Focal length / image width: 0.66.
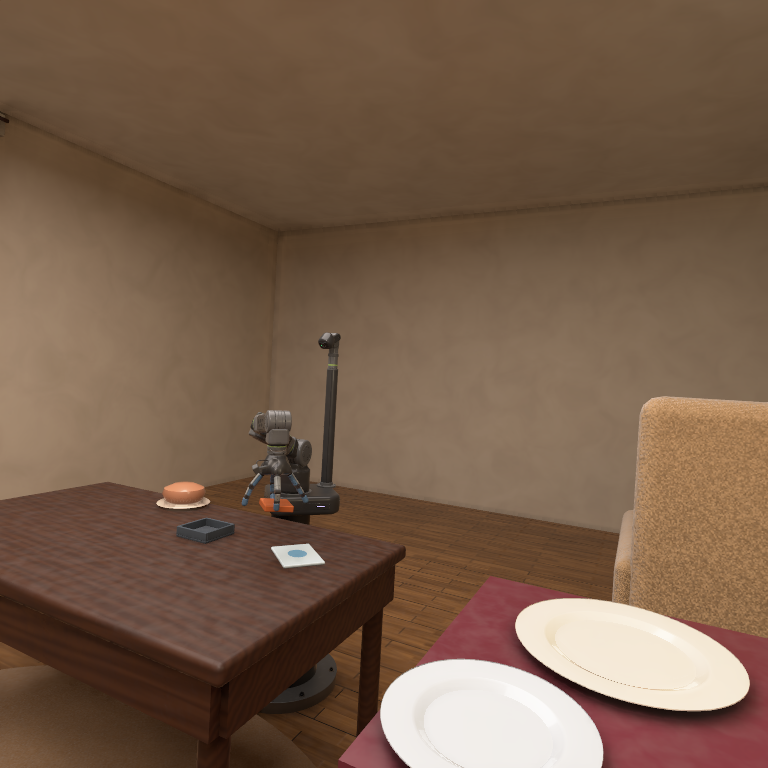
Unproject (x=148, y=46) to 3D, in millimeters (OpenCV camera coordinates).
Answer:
(-1338, -1917, 2950)

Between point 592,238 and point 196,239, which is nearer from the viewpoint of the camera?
point 592,238

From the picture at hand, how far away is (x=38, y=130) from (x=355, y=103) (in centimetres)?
260.5

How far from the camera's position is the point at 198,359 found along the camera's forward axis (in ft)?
18.600

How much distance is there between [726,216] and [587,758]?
517.6cm

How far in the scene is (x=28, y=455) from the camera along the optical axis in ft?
13.610

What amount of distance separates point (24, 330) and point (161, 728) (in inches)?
133.20

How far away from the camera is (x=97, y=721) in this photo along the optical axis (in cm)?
194.3

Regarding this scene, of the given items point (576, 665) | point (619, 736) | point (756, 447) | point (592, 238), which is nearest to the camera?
point (619, 736)

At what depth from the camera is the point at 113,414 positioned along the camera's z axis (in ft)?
15.732

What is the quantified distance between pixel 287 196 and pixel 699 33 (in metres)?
3.785

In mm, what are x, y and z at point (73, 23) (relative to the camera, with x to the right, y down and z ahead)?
(-1665, -1933, 2784)

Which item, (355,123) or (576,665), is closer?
(576,665)

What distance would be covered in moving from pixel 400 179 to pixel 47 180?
2.912 metres

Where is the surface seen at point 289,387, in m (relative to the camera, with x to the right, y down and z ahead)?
(-1.209, 0.045, 6.642)

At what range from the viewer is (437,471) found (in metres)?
5.731

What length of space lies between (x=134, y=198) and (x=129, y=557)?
430.0cm

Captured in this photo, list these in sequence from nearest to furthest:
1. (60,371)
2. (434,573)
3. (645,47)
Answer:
(645,47)
(434,573)
(60,371)

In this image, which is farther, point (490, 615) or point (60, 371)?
point (60, 371)

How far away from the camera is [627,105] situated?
3.287 metres

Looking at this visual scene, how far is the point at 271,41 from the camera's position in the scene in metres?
2.843

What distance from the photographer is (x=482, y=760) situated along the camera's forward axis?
2.033ft

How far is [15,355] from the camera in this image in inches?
158.31
